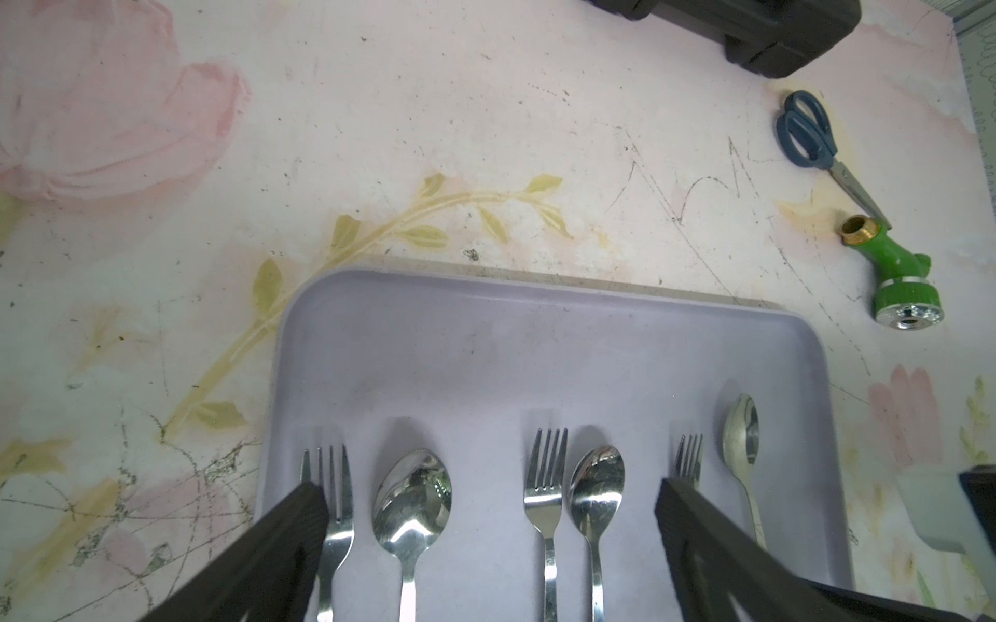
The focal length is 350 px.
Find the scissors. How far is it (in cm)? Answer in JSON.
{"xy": [804, 126], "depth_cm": 31.4}
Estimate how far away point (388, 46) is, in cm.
21.7
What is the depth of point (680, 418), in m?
0.239
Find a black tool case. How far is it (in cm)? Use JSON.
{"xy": [773, 35], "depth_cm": 27.2}
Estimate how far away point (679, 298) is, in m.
0.250
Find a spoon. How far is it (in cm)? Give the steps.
Position in the image: (413, 504)
Edges: (372, 522), (433, 542)
Apparent size = sqrt((433 - 372)^2 + (542 - 522)^2) = 64 px
Physical size ≈ 3.3 cm
Distance = focal length * physical size / apparent size = 350 * 3.3 / 64 = 18.0 cm
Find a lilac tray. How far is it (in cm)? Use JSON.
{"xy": [444, 364], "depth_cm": 19.7}
